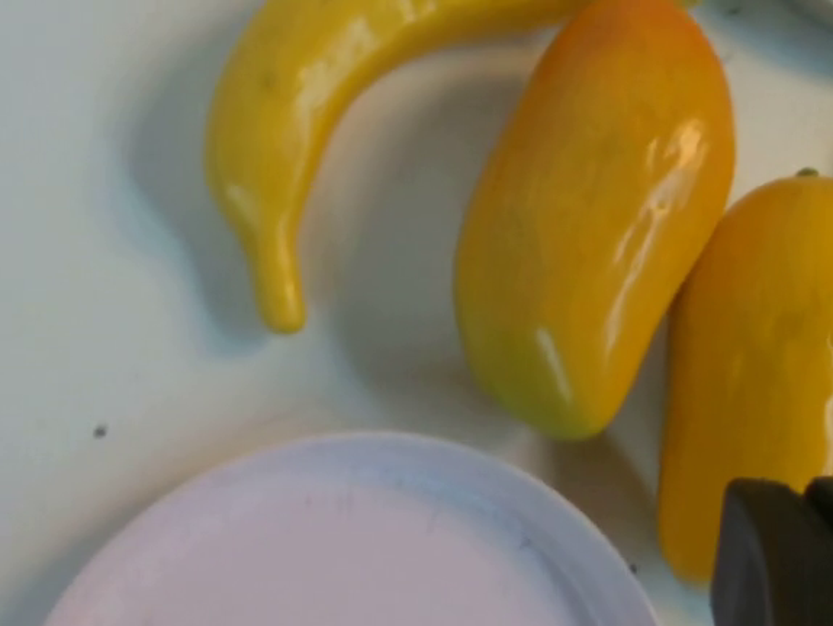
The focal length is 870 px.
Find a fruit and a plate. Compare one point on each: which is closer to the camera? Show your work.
Fruit: pixel (601, 195), depth ≈ 21.7 cm
Plate: pixel (385, 565), depth ≈ 25.8 cm
Depths: 21.7 < 25.8
Answer: fruit
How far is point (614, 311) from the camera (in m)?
0.218
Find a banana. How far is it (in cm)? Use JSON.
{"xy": [308, 54], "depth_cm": 24.2}
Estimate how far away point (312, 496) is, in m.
0.255
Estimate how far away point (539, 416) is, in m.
0.231
